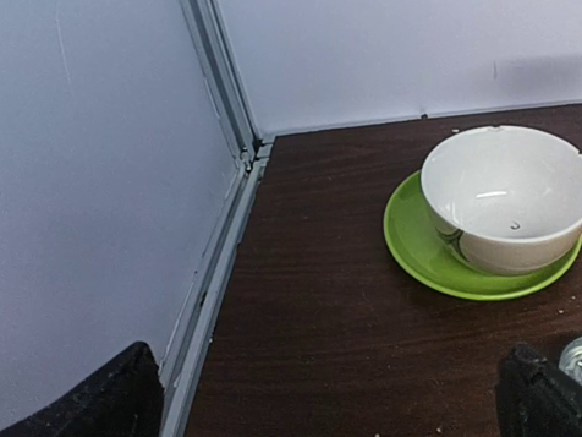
If this photo were cropped to just its right half, would most of the bowl @ 511,192 survive the crop?
=> yes
If the camera wanted to lean toward the green saucer @ 416,245, which way would it lean, left or right?
=> right
